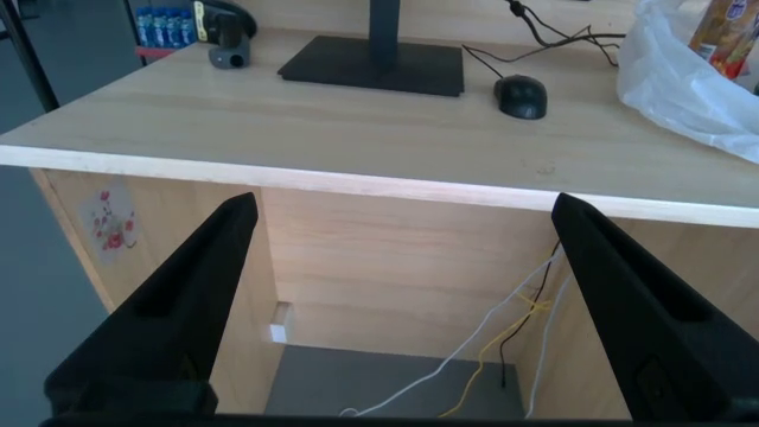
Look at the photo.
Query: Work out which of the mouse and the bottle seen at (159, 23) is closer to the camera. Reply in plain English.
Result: It's the mouse.
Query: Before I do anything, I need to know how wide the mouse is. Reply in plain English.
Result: roughly 2.0 inches
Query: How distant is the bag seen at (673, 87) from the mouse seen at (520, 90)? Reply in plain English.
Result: Roughly 5.8 inches.
